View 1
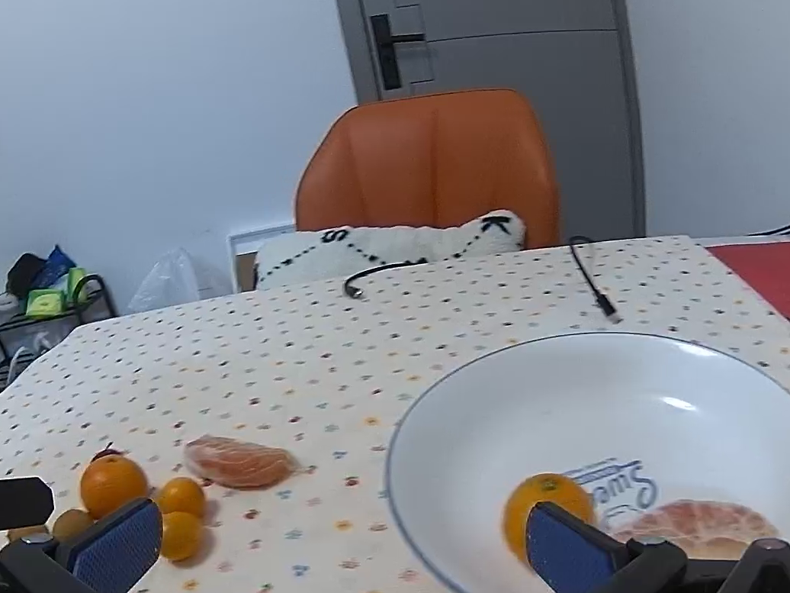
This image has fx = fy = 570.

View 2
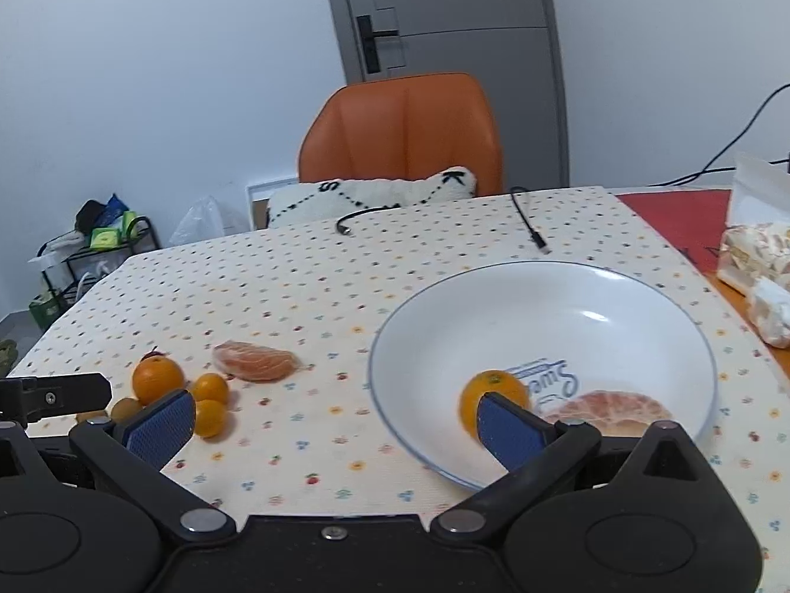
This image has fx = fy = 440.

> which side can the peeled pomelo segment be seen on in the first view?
left
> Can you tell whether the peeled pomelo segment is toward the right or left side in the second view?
left
